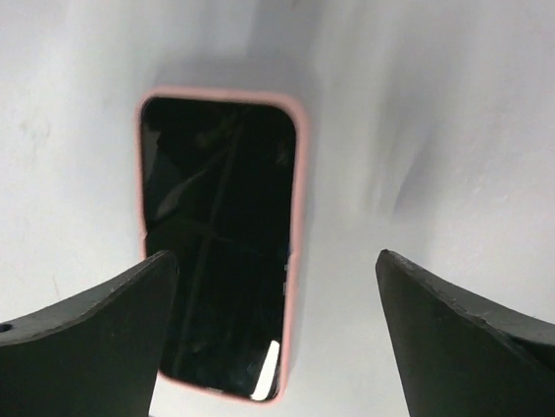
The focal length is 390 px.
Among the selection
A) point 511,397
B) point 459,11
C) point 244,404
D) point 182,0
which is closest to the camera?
point 511,397

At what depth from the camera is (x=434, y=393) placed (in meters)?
0.098

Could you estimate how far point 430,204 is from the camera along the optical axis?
16.1cm

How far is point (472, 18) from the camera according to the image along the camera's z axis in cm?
14.0

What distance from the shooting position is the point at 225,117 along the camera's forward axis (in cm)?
16.1

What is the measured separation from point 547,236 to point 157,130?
0.166 meters

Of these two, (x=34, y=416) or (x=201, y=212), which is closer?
(x=34, y=416)

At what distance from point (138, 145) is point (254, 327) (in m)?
0.102

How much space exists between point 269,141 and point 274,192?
0.069ft

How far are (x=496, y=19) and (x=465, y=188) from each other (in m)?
0.061

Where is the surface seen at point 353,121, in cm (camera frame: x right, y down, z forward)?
(3.1, -3.6, 15.9)

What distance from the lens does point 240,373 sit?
0.204m

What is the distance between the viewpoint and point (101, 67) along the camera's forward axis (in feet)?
0.586

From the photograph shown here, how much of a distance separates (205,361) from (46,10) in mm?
185

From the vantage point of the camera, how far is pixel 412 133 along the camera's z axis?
0.155m

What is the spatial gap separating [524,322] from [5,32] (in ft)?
0.768

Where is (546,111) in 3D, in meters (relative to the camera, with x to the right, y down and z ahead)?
(0.098, -0.035, 0.142)

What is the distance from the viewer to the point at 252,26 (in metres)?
0.158

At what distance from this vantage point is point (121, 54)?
0.573 ft

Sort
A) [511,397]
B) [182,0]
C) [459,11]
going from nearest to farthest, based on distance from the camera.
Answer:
[511,397], [459,11], [182,0]

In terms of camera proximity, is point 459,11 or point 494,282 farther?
point 494,282

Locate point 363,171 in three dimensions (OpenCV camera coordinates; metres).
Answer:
(0.036, -0.016, 0.164)

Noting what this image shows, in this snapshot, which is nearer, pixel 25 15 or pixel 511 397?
pixel 511 397
